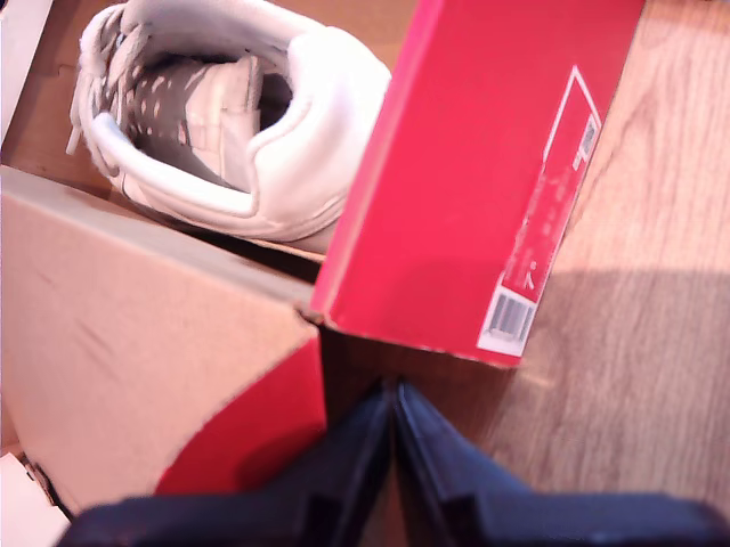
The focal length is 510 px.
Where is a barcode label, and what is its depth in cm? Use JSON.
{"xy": [510, 313], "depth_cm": 16.0}
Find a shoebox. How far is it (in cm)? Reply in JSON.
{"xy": [163, 348], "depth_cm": 14.4}
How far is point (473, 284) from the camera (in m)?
0.133
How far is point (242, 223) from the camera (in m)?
0.183
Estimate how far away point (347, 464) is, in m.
0.088
